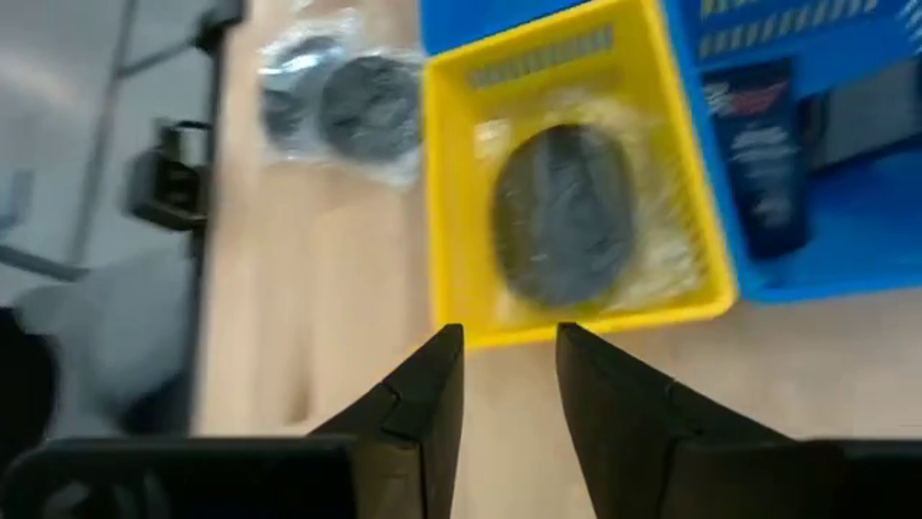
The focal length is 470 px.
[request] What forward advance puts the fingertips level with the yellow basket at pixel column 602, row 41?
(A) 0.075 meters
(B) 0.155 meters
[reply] (B) 0.155 meters
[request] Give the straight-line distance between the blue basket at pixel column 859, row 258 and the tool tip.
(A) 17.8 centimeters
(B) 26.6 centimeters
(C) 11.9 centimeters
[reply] (A) 17.8 centimeters
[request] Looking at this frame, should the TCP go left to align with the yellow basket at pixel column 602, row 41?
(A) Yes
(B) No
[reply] (B) No
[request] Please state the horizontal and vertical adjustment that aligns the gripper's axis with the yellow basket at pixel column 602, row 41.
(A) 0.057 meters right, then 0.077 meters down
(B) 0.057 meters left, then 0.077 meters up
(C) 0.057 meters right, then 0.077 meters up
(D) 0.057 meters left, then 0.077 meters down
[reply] (C) 0.057 meters right, then 0.077 meters up
